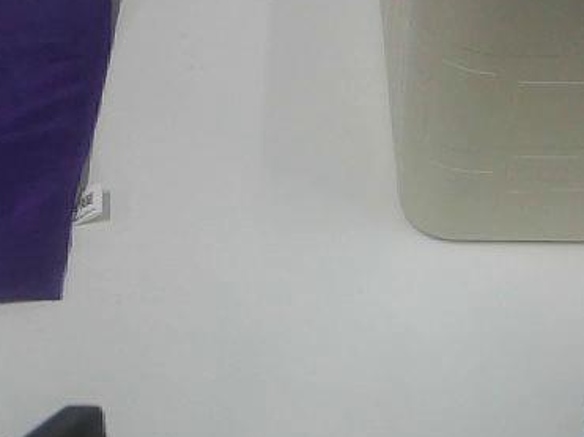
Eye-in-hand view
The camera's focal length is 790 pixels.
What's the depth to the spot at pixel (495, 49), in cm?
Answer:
Depth: 34.3 cm.
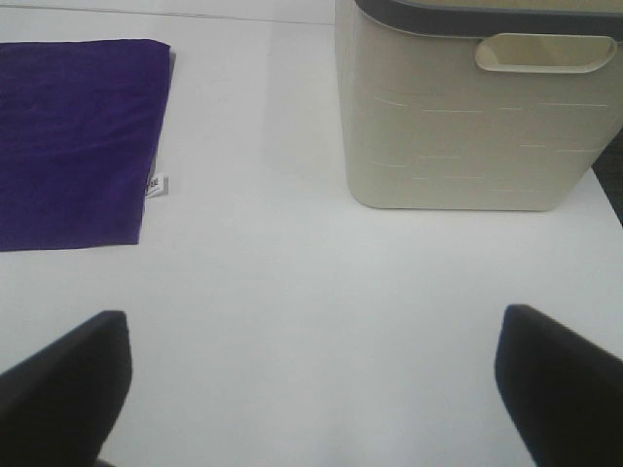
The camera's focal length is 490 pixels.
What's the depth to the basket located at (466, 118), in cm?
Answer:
Depth: 36.1 cm.
